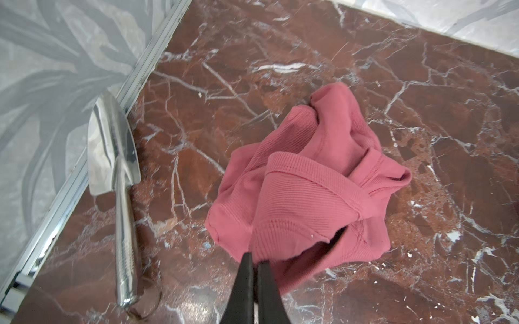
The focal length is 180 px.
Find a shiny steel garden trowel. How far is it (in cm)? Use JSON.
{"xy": [115, 146], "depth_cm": 27.7}
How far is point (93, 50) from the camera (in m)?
0.30
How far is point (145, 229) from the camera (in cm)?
26.0
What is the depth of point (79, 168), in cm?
31.9
